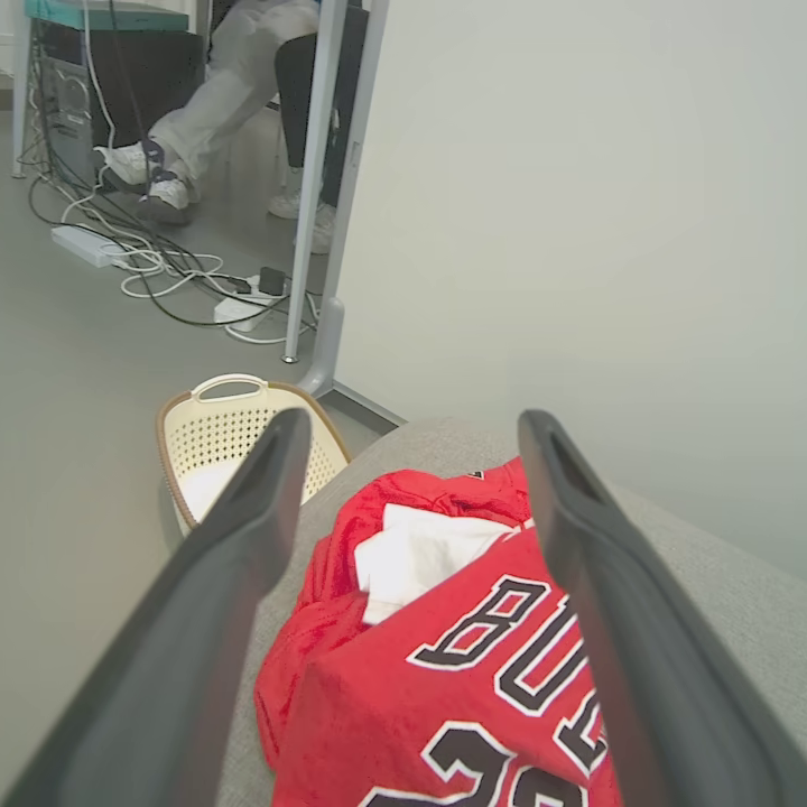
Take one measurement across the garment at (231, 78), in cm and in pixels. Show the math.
Physical size ≈ 16.8 cm
Edges: (209, 64), (267, 102)
Size in pixels = √((267 − 209)² + (102 − 64)²) = 69 px
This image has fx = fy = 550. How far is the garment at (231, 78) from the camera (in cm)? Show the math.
Depth = focal length × physical size / size in pixels = 550 × 16.8 / 69 = 133.9 cm
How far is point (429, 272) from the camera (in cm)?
85.7
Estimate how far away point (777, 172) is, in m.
0.596
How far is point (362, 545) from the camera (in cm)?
31.4
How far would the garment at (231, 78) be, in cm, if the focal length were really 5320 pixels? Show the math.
Depth = focal length × physical size / size in pixels = 5320 × 16.8 / 69 = 1295.3 cm
